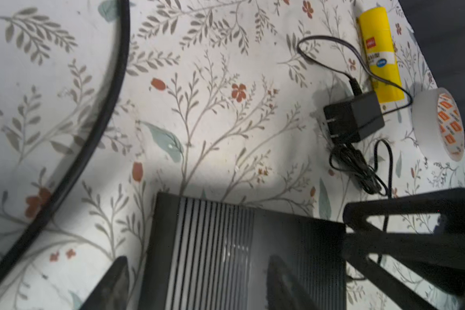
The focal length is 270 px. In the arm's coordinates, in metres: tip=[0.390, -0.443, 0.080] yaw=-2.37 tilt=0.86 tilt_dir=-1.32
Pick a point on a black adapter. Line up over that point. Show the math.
Black adapter: pixel (353, 116)
Going straight down, the gripper lands at: (137, 245)
Offset right in the image ≈ 0.177 m
Offset up in the image ≈ 0.083 m
Image right, in the arm's axes = (cos(yaw), sin(yaw)) = (cos(-2.37), sin(-2.37)) = (-0.717, -0.697)
Image up, in the arm's axes = (-sin(yaw), cos(yaw)) = (0.697, -0.717)
Move = offset right × image right + offset up × image up = 0.177 × (-0.717, -0.697) + 0.083 × (0.697, -0.717) = (-0.069, -0.183) m
New position = tip + move = (0.390, -0.443) + (-0.069, -0.183) = (0.321, -0.626) m
Length of the move = √((-0.069)² + (-0.183)²) = 0.196 m
Lined up to begin with (within 0.02 m)? 0.196 ≥ 0.02, so no
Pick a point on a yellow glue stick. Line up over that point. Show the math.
Yellow glue stick: pixel (374, 22)
Going straight down, the gripper lands at: (137, 245)
Offset right in the image ≈ 0.247 m
Offset up in the image ≈ 0.189 m
Image right, in the arm's axes = (cos(yaw), sin(yaw)) = (cos(-2.37), sin(-2.37)) = (-0.717, -0.697)
Image up, in the arm's axes = (-sin(yaw), cos(yaw)) = (0.697, -0.717)
Move = offset right × image right + offset up × image up = 0.247 × (-0.717, -0.697) + 0.189 × (0.697, -0.717) = (-0.045, -0.308) m
New position = tip + move = (0.390, -0.443) + (-0.045, -0.308) = (0.345, -0.751) m
Length of the move = √((-0.045)² + (-0.308)²) = 0.311 m
Lined up to begin with (within 0.02 m)? 0.311 ≥ 0.02, so no
